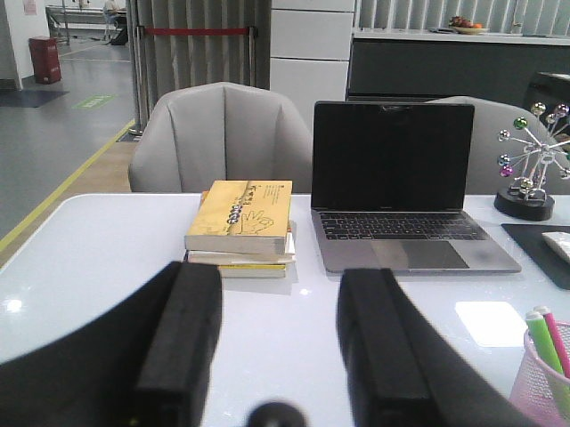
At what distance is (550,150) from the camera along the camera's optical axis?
0.831 meters

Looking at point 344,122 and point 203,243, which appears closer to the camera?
point 203,243

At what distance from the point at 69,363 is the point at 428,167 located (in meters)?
0.829

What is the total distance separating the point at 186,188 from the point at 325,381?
770 millimetres

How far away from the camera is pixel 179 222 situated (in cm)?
79.2

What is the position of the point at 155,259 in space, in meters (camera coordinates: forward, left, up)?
(0.681, 0.202, -0.102)

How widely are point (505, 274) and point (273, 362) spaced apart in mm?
400

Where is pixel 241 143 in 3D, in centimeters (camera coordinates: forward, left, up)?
(116.7, 11.7, 13.4)

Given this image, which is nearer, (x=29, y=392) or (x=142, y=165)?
(x=29, y=392)

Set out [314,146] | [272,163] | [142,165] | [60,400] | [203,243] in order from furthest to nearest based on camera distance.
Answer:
[272,163] > [142,165] > [314,146] > [203,243] > [60,400]

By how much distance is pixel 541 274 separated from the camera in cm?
68.0

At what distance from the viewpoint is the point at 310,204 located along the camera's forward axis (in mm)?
883

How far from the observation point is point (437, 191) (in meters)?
0.848

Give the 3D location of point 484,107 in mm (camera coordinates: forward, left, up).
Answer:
(1140, -516, 224)

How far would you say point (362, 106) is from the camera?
0.797m

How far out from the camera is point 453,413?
0.065 metres

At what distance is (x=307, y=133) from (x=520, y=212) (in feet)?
1.711

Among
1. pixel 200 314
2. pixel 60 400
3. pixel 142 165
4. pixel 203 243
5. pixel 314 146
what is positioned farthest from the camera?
pixel 142 165

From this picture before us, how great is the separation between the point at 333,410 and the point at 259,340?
125 mm

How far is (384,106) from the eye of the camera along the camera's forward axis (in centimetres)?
80.1

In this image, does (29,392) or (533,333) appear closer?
(29,392)

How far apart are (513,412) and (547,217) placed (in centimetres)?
92.7

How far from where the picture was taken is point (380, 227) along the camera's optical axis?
780 mm
